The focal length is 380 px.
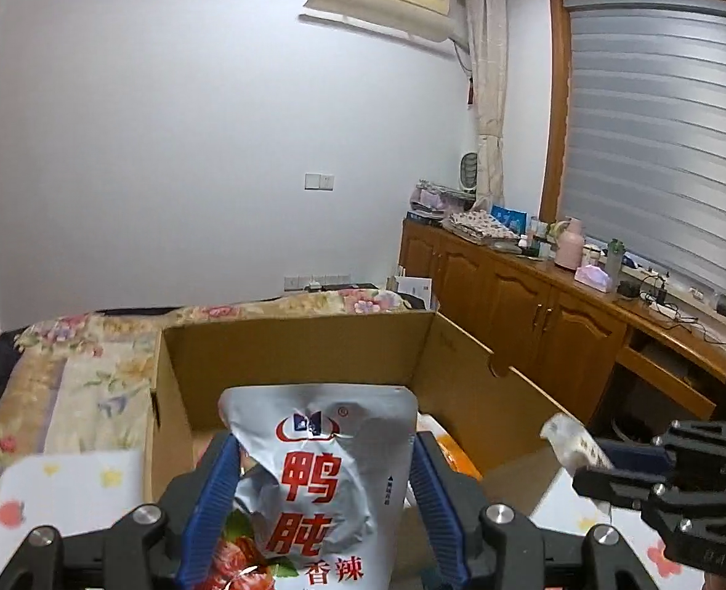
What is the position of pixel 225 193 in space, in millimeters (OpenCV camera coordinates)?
(-707, -550, 1860)

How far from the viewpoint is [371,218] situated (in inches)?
90.92

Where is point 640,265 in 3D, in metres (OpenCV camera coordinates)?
(1.320, -0.185, 1.446)

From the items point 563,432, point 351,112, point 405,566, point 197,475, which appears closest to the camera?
point 197,475

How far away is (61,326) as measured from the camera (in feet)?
3.100

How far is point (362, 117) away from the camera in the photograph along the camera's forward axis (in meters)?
2.047

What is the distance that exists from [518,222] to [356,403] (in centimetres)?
206.3

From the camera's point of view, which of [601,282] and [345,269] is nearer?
[601,282]

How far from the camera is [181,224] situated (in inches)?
70.87

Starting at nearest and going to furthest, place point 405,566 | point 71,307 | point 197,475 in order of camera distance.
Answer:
point 197,475 < point 405,566 < point 71,307

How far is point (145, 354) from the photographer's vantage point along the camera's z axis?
3.182ft

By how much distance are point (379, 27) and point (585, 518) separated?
2.422 meters

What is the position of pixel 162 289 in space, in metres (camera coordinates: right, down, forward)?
(-1.087, -0.053, 1.864)

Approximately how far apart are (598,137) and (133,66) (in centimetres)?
234.5

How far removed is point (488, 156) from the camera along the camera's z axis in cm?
201.1

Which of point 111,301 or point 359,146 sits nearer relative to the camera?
point 111,301

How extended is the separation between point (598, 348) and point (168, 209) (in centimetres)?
206.0

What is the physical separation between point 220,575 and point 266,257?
2.103m

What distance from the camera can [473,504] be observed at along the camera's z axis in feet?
0.254

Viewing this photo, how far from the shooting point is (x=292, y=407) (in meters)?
0.113

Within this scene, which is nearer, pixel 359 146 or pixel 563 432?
pixel 563 432

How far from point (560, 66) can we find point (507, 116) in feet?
1.627

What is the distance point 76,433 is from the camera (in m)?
0.576
